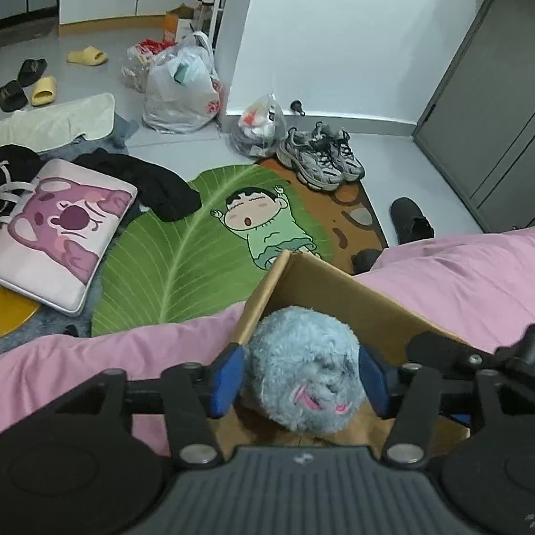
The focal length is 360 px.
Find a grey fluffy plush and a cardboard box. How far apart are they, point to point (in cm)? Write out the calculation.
Grey fluffy plush: pixel (301, 379), depth ≈ 19.3 cm
Cardboard box: pixel (177, 21), depth ≈ 112.4 cm
Gap in the image plane ≈ 117.5 cm
Depth gap = 112.4 - 19.3 = 93.1 cm
Total distance = √(gap in the image plane² + depth gap²) = √(117.5² + 93.1²) = 149.9 cm
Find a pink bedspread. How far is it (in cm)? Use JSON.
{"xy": [483, 286], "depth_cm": 38.1}
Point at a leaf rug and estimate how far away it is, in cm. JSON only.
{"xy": [164, 272], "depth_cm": 77.5}
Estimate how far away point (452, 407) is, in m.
0.09
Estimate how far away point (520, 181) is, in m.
1.09
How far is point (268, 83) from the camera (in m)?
1.06
